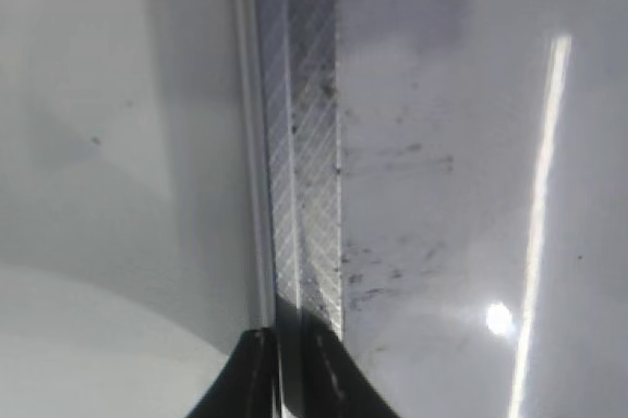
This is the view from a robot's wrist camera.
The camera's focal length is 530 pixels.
In the gripper frame, what is the left/right and up/down move toward the silver frame strip at (306, 181)? Measure in cm.
Right 0.3 centimeters, up 4.3 centimeters.

From the camera, how far is the silver frame strip at (306, 181)? Measure in cm.
10.7 centimeters.

